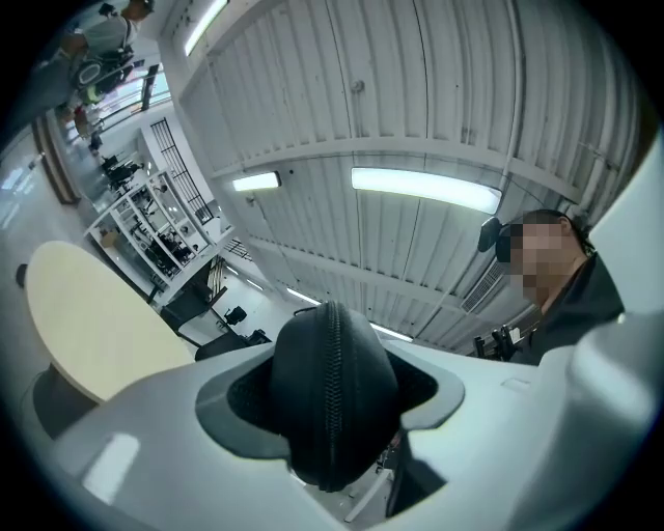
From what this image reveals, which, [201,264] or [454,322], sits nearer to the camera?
[454,322]

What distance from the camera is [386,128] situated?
3.618 ft

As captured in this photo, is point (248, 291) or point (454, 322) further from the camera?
point (248, 291)

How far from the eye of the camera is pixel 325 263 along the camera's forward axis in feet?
9.867

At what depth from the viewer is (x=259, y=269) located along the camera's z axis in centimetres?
494.4

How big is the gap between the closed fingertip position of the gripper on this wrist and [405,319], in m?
3.619

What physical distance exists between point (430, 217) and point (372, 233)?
0.772 metres

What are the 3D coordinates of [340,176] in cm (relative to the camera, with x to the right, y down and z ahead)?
(11.2, -104.2, 170.6)

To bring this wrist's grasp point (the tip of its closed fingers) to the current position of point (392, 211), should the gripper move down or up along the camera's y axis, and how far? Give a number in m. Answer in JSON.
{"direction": "up", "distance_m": 0.675}

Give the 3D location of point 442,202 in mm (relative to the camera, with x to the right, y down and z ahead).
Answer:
(1108, -620, 1310)

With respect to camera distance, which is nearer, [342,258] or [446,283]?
[446,283]

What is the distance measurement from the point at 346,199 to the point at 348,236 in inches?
24.14

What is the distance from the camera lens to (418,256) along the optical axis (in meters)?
1.917

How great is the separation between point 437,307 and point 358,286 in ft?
5.064

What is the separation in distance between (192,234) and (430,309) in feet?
33.752

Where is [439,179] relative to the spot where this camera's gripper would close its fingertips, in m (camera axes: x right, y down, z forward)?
(0.765, -0.662, 0.799)

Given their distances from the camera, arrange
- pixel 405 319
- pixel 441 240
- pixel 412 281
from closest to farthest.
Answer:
pixel 441 240
pixel 412 281
pixel 405 319

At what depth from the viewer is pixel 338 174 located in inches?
66.81

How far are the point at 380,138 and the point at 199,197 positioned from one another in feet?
32.363

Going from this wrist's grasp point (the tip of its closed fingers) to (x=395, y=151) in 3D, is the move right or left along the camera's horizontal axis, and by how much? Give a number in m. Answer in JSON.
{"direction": "right", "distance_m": 0.594}

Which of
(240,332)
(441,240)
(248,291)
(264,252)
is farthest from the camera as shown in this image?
(248,291)

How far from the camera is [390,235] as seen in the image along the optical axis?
1.938m

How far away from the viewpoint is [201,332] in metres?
4.067

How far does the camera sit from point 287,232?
3.150 metres

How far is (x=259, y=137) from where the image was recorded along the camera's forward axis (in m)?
1.743

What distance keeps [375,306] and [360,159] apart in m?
2.926

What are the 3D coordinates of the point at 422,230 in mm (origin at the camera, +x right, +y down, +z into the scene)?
(1059, -395, 1643)
